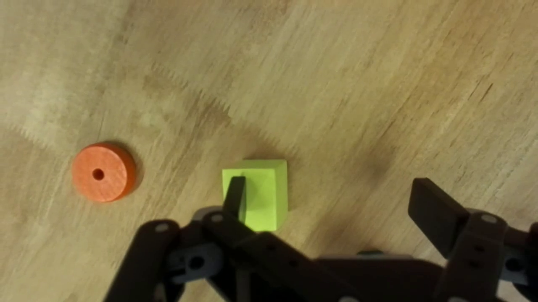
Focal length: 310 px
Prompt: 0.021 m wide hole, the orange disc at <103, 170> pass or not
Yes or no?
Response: No.

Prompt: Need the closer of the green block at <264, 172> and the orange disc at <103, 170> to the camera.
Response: The green block.

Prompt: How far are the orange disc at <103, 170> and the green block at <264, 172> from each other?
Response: 4.0 in.

